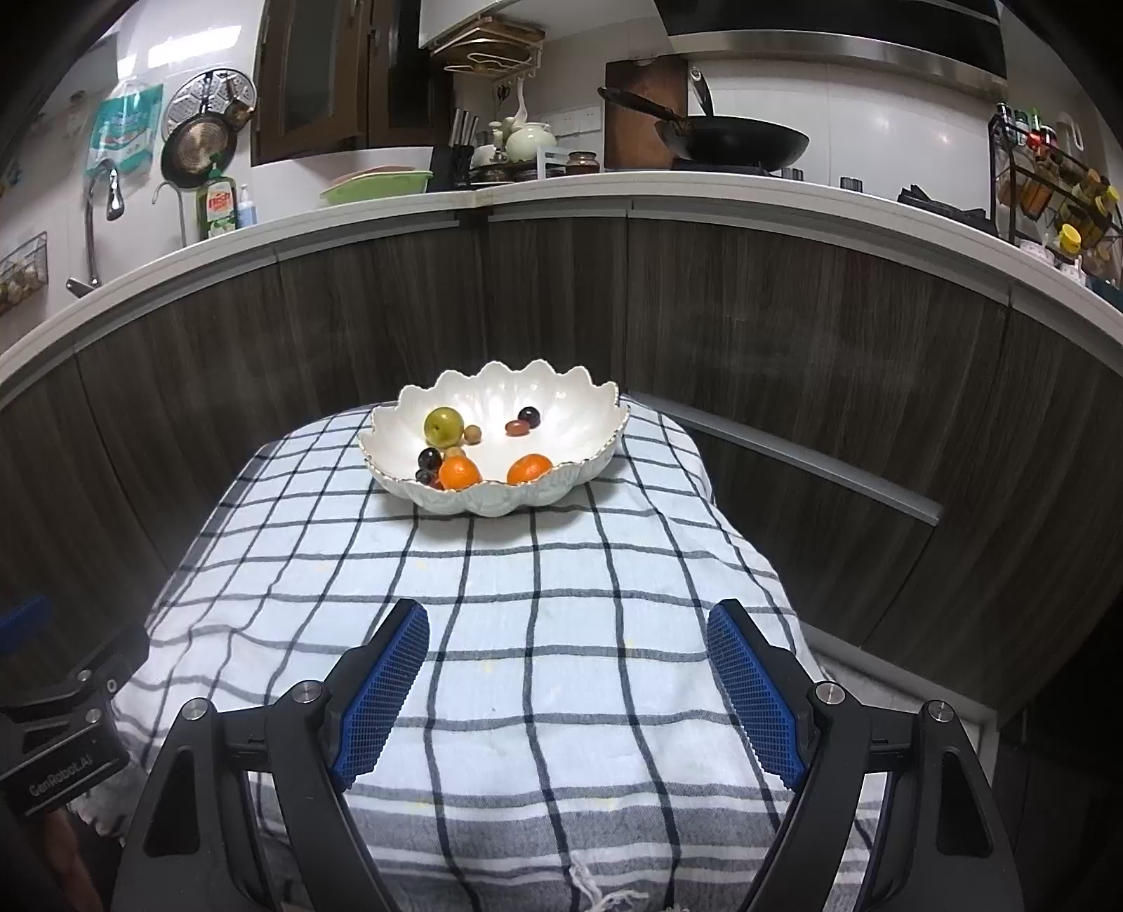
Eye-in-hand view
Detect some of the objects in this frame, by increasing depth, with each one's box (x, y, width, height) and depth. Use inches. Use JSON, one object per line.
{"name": "checkered tablecloth", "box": [79, 403, 744, 509], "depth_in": 9.5}
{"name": "orange fruit", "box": [438, 456, 43, 34], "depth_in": 15.4}
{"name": "orange fruit", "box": [507, 453, 45, 32], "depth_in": 15.4}
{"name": "green fruit", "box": [424, 407, 40, 43], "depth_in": 18.8}
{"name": "white scalloped bowl", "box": [358, 360, 272, 157], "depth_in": 19.8}
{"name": "black wok", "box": [598, 87, 211, 85], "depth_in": 22.6}
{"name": "green plastic basket", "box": [319, 170, 113, 35], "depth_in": 32.0}
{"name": "white teapot", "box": [505, 122, 52, 40], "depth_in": 39.4}
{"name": "black knife block", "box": [427, 145, 47, 47], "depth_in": 39.6}

